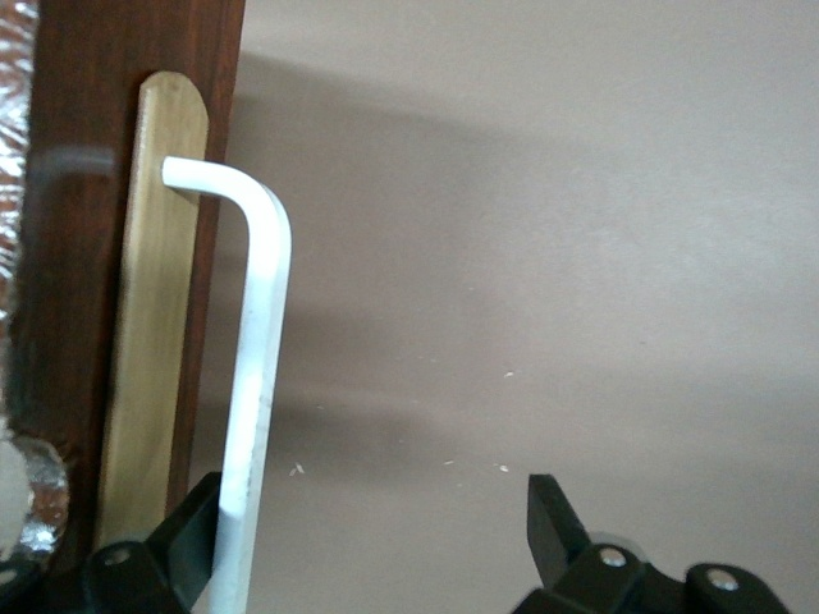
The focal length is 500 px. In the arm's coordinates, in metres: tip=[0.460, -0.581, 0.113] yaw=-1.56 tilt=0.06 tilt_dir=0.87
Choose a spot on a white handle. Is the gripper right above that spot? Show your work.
White handle: pixel (269, 227)
Spot straight below the gripper: (405, 410)
Error right in the picture: about -0.022 m
Error up in the picture: about 0.086 m
Picture right, in the arm's axes = (cos(yaw), sin(yaw)) = (cos(-1.56), sin(-1.56)) = (0.011, -1.000)
Picture up, in the arm's axes = (-sin(yaw), cos(yaw)) = (1.000, 0.011)
Move = error right * picture right + error up * picture up = -0.022 * (0.011, -1.000) + 0.086 * (1.000, 0.011) = (0.086, 0.023) m
New position = tip + move = (0.460, -0.581) + (0.086, 0.023) = (0.546, -0.558) m
Distance to move = sqrt(0.086^2 + 0.023^2) = 0.089 m
Lined up (within 0.02 m)? 0.089 >= 0.02, so no
